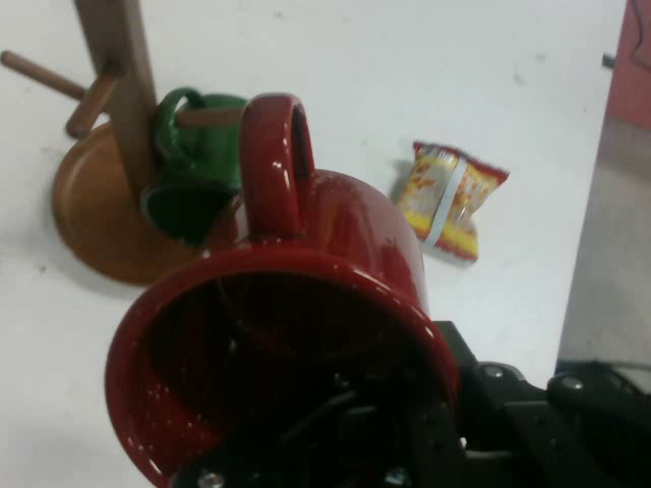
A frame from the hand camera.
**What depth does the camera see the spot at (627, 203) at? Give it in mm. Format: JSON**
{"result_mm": 1279}

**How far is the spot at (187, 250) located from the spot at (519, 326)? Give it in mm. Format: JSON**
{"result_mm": 275}

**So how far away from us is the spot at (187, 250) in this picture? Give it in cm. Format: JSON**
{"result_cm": 47.2}

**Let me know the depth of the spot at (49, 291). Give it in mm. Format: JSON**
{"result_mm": 456}

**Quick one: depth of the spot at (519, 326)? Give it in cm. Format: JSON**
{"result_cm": 51.0}

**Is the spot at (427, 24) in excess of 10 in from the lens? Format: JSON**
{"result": true}

